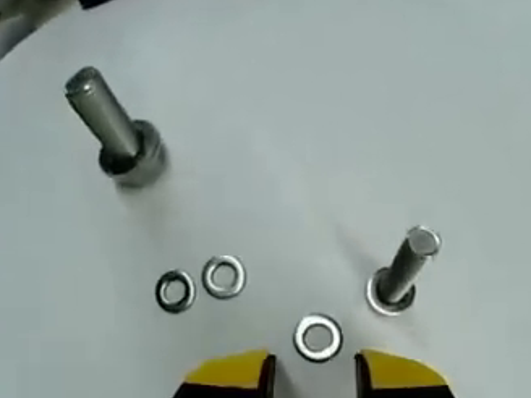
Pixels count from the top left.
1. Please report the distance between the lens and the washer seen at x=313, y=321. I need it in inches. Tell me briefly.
5.1 in from the camera.
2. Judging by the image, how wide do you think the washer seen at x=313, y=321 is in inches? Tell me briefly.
It measures about 0.7 in.
